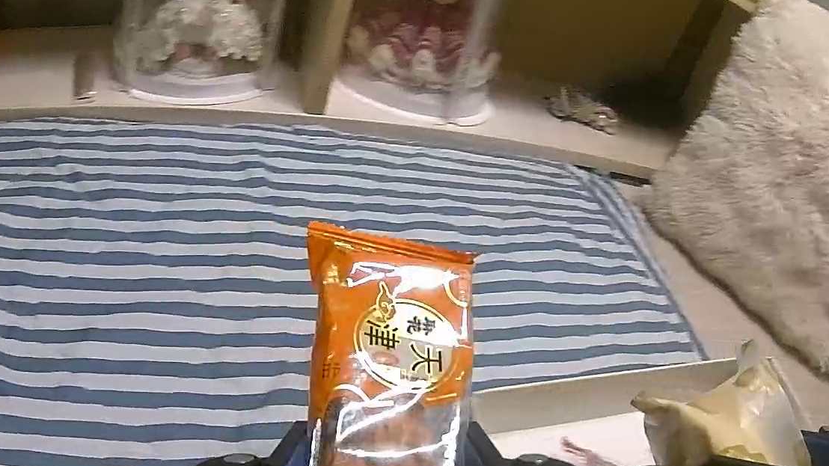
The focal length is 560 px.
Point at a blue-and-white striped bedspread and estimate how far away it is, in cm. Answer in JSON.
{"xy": [51, 284], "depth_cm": 32.3}
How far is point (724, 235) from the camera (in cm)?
56.0
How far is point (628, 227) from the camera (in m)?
0.570
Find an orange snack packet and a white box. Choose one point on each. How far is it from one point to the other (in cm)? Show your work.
Orange snack packet: at (392, 357), depth ≈ 15.1 cm
White box: at (584, 384), depth ≈ 35.7 cm
Difference across the image ≈ 13.7 cm
Depth difference = 35.7 − 15.1 = 20.6 cm
Total distance = √(difference across the image² + depth difference²) = √(13.7² + 20.6²) = 24.7 cm
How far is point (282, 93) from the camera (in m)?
0.548
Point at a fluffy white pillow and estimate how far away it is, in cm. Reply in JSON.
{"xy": [816, 176], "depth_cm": 47.0}
